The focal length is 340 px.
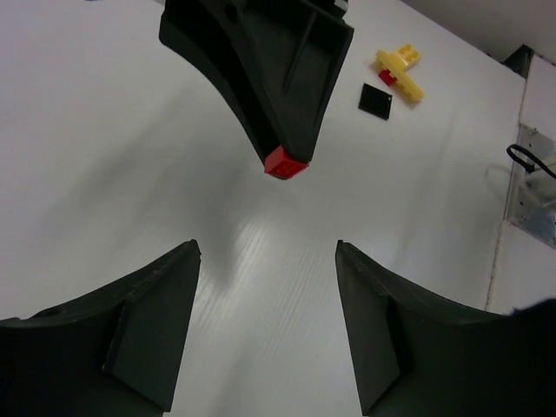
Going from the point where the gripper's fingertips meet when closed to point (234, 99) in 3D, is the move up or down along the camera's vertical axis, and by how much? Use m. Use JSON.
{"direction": "up", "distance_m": 0.082}

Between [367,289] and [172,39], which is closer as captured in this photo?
[367,289]

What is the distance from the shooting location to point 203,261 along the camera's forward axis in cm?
34.6

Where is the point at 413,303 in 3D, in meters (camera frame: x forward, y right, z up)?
(0.080, 0.031, -0.022)

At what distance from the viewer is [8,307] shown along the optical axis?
28.8 centimetres

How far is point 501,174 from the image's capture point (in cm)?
51.0

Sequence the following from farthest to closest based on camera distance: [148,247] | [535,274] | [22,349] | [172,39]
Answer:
1. [535,274]
2. [148,247]
3. [172,39]
4. [22,349]

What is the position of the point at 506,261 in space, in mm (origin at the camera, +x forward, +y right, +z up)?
(444, 296, -70)

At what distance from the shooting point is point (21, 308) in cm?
29.0

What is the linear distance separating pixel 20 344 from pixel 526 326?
67 mm

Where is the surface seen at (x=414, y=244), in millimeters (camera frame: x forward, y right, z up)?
(420, 165, -44)

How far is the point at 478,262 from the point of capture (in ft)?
1.428

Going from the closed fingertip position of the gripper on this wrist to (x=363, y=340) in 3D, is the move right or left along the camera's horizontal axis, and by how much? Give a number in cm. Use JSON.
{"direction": "right", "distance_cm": 3.2}

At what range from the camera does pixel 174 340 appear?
116 mm

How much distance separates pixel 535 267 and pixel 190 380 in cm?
45.5

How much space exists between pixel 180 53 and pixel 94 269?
21.7cm

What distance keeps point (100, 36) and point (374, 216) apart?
15.95 inches

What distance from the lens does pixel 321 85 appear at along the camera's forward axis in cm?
18.5

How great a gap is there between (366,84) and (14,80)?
43.8 centimetres

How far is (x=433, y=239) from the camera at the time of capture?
1.414ft

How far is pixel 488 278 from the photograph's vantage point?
0.430m

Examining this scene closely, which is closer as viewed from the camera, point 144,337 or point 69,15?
point 144,337

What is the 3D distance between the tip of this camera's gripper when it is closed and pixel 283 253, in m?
0.224

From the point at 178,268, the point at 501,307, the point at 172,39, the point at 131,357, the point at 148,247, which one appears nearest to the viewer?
the point at 131,357

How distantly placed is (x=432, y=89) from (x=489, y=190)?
0.182m

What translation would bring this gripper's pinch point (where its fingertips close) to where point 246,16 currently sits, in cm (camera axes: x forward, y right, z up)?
(1.8, -1.1, 11.4)
